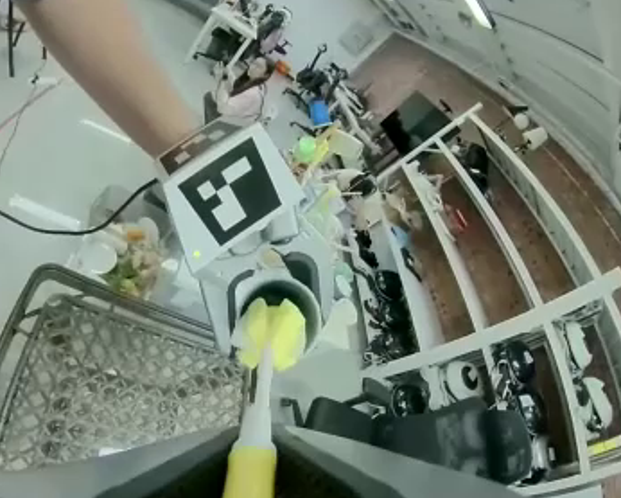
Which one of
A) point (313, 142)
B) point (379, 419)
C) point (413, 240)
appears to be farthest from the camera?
point (413, 240)

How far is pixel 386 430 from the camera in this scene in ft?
3.83

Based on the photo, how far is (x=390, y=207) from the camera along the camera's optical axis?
2.63 m

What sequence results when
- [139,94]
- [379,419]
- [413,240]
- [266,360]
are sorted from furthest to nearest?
[413,240]
[379,419]
[139,94]
[266,360]

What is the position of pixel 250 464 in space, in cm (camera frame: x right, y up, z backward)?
(-1.7, -6.7, -6.8)

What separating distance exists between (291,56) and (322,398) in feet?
20.76

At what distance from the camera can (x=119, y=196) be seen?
3.651 feet

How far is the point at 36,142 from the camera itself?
3.761 ft

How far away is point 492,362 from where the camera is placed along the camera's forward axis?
1.49 metres

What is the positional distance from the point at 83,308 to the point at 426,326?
2262mm

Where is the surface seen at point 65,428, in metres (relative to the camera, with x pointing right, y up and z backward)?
(-0.436, -0.318, -0.299)

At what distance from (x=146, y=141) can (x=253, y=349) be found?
18.3 centimetres

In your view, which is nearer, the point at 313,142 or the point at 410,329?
the point at 313,142

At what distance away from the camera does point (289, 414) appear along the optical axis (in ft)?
4.52

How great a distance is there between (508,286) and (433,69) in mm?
3573

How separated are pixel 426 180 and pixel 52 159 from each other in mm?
3013

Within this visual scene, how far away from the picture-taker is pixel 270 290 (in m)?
0.24

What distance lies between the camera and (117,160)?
1.52m

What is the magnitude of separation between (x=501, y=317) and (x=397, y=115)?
2.71 metres

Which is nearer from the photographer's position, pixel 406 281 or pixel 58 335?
pixel 58 335

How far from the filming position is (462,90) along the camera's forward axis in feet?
11.04

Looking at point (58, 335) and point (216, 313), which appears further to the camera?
point (58, 335)

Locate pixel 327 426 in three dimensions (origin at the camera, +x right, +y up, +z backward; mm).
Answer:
(95, -733, -995)
